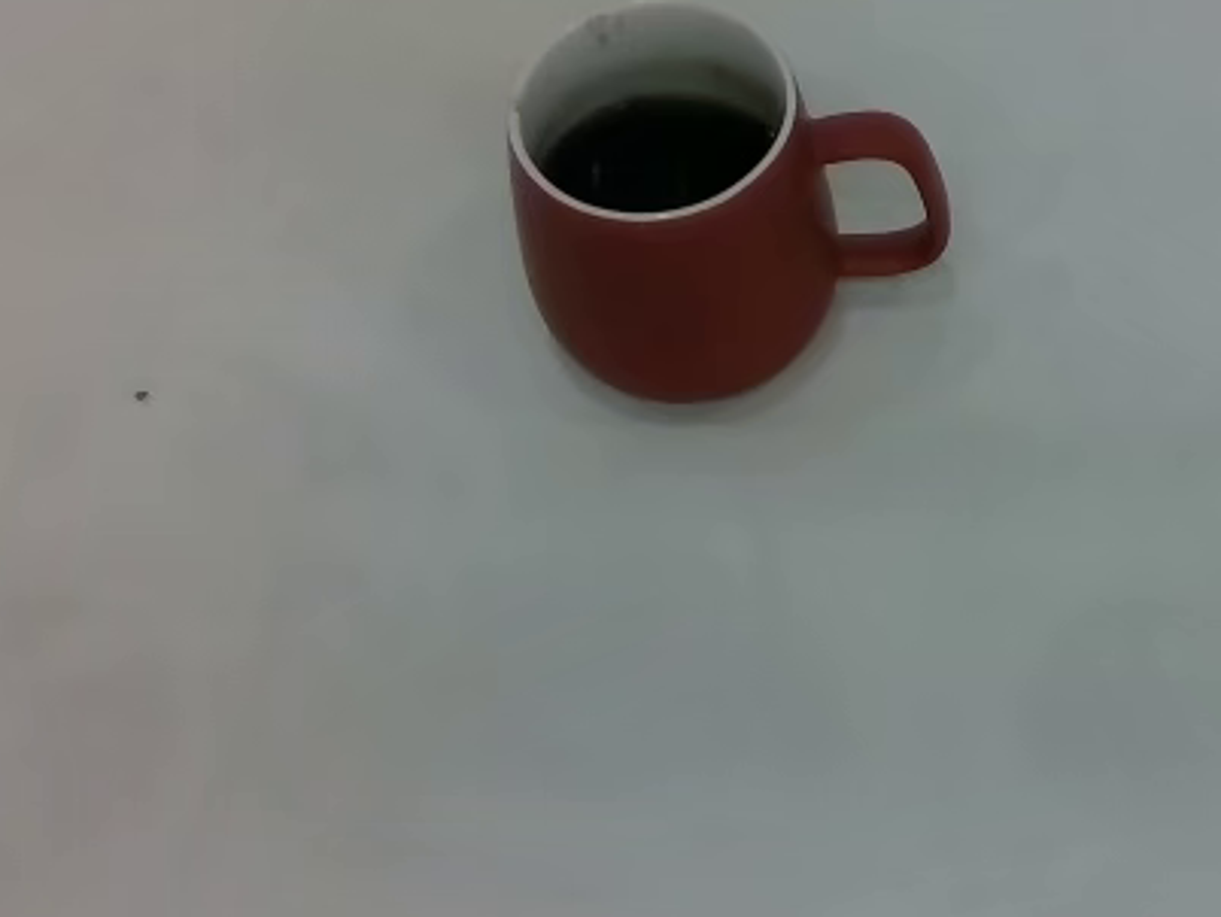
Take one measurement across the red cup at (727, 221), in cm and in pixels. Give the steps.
Real span ≈ 11.1 cm
Edge pixels: (587, 23), (810, 337)
Span in the image = √((810 - 587)² + (337 - 23)²) = 385 px
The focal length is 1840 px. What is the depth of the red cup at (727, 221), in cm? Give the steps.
Depth = focal length · real span / span in the image = 1840 · 11.1 / 385 = 53.0 cm
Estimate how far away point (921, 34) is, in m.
0.649
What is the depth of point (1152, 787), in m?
0.510
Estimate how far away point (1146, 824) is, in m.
0.505
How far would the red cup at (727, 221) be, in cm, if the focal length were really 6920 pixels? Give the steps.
Depth = focal length · real span / span in the image = 6920 · 11.1 / 385 = 199.5 cm
